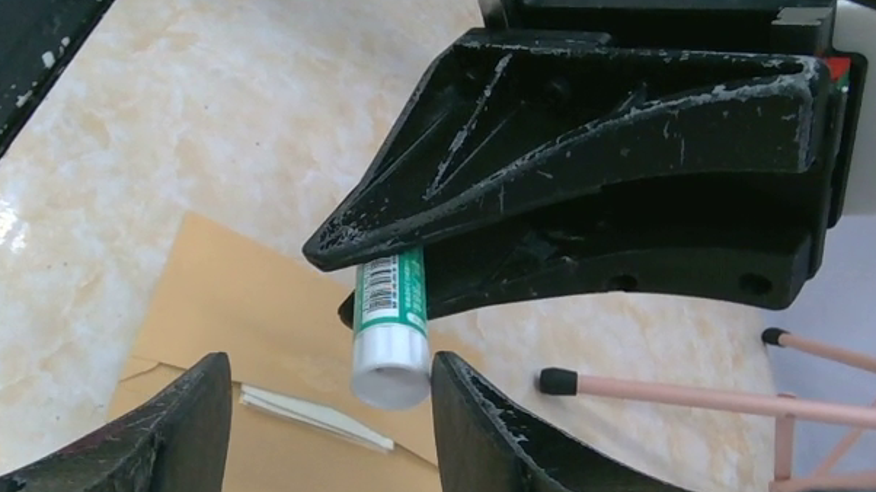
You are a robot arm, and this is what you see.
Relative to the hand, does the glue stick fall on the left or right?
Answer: Right.
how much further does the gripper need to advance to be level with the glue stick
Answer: 0.010 meters.
